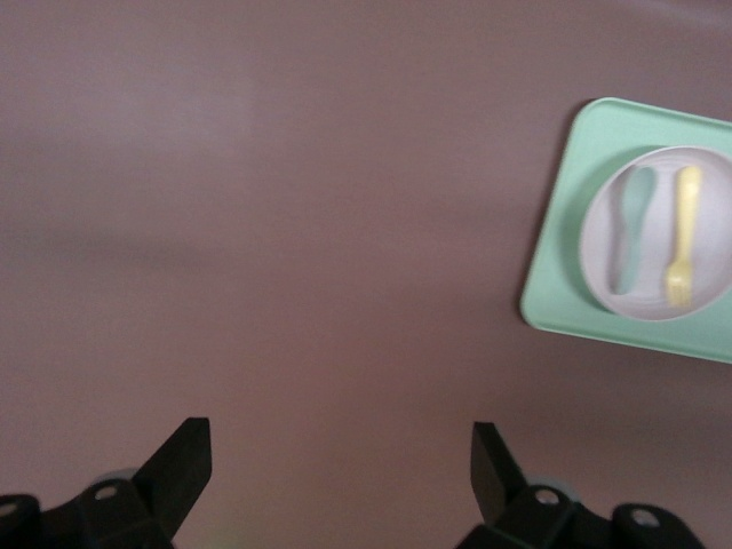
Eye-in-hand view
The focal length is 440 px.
Operator: Compute the depth of the spot at 706,508 in camera coordinates. (in inches)
Robot: 23.7
Operator: So how far away from us is the spot at 54,292 in this picture in inches?
Robot: 20.5
Operator: Need depth of the spot at 588,302 from the camera. (in inches)
Robot: 20.8
